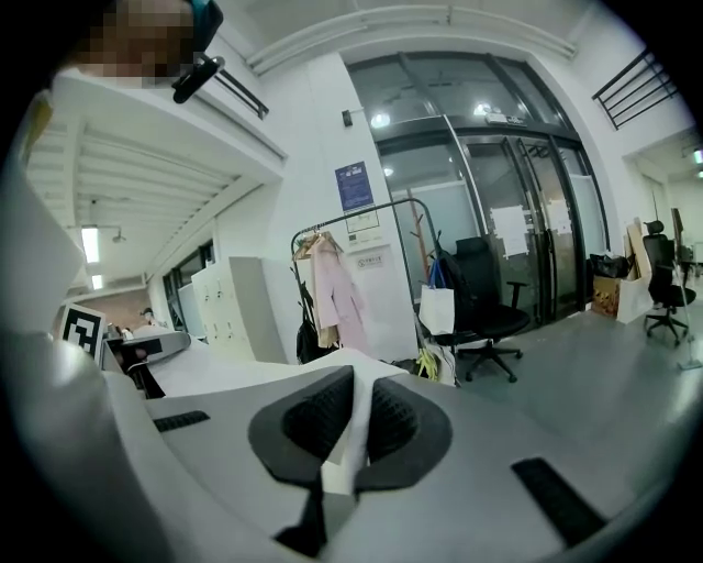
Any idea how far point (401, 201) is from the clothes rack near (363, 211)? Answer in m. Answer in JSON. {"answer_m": 0.3}
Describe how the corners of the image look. The corners are black because the wide fisheye view forms a rounded frame.
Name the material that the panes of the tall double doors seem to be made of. Glass
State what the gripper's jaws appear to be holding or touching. A thin white strip or edge appears between them, but it's unclear if it's gripped.
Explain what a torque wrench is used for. It tightens bolts or nuts to a specific torque.
